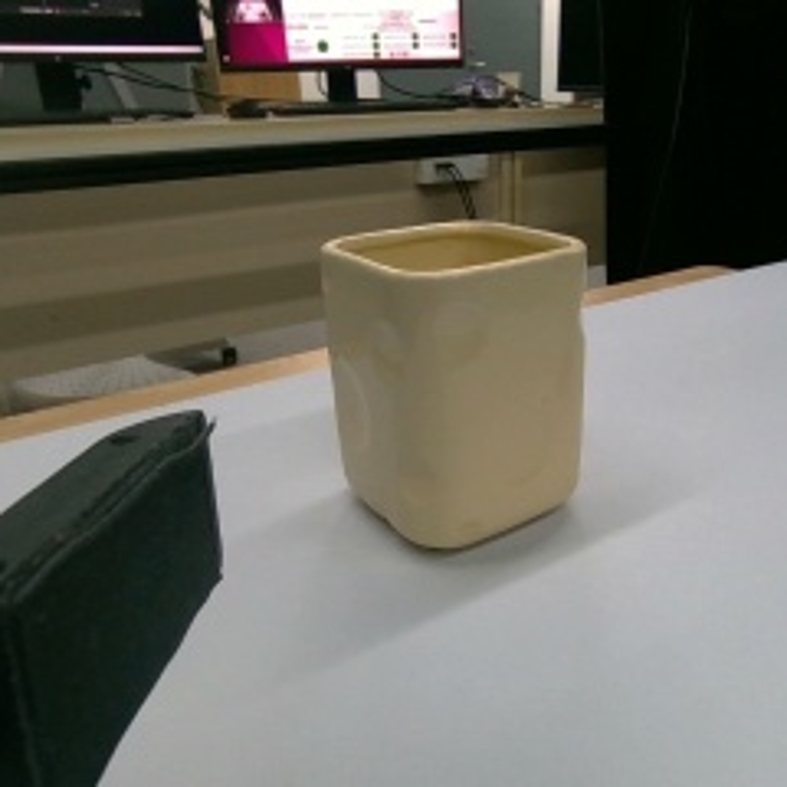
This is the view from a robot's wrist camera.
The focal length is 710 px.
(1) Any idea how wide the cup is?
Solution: 3.8 inches.
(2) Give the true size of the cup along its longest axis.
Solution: 5.5 inches.
